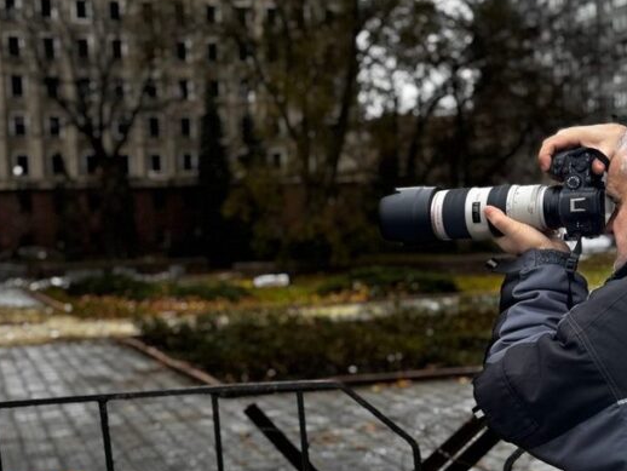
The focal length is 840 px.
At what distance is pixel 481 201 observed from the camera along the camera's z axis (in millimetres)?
2076

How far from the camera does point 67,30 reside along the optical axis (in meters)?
41.6

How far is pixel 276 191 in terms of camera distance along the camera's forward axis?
105 feet

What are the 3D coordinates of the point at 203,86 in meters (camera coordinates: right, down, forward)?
(-7.42, -9.93, 57.02)

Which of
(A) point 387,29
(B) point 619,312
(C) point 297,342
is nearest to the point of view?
(B) point 619,312

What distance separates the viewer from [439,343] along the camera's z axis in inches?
477

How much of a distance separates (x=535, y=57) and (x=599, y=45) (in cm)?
428

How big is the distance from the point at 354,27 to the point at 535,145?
334 inches

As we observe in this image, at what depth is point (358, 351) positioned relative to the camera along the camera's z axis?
11.2 metres

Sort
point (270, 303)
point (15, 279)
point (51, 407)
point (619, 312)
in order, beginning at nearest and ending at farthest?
1. point (619, 312)
2. point (51, 407)
3. point (270, 303)
4. point (15, 279)

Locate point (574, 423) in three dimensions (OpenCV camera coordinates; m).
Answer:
(0.47, 0.34, 1.53)

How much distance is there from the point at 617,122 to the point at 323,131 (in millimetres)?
29789

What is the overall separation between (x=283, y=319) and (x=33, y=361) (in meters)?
4.77

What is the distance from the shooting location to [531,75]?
3181cm

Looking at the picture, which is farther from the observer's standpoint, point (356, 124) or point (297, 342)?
point (356, 124)

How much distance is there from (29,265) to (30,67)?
20.1 m

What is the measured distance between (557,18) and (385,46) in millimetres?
7978

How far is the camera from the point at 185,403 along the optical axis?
918cm

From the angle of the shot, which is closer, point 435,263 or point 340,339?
point 340,339

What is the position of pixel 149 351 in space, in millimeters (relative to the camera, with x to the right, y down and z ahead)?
(-2537, 1794, 12717)

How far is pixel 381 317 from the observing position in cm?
1502

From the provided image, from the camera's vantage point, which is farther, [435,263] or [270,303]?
[435,263]

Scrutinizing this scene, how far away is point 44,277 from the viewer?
121 feet
